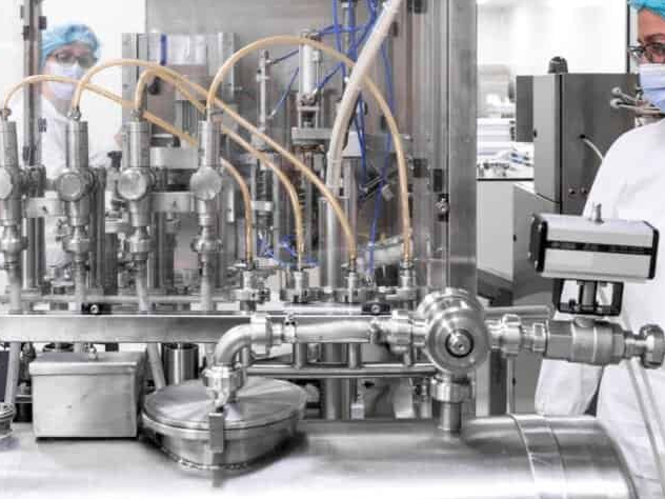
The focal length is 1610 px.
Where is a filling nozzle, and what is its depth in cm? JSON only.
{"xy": [208, 206], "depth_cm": 335.7}
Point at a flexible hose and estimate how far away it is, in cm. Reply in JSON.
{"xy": [371, 58], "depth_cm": 336.5}
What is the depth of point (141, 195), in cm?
328.8
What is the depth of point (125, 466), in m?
2.33
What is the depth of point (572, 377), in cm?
314.2
